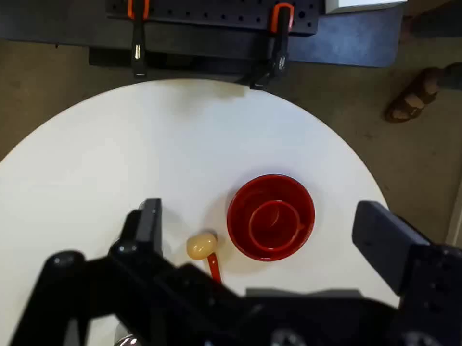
Give a pixel on a red bowl, and its distance along the optical axis in centimeters.

(271, 187), 64 cm

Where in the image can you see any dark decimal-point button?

not in view

